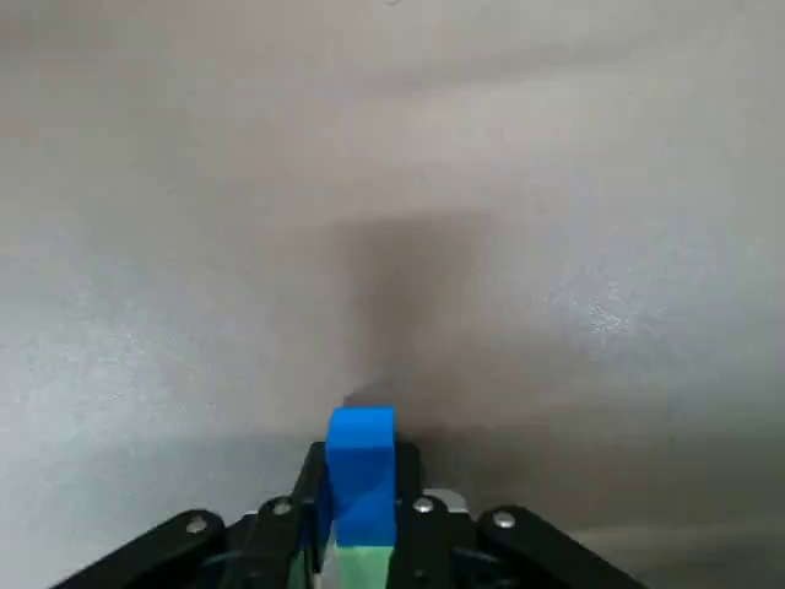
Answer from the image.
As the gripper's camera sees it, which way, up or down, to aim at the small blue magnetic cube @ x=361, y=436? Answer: Up
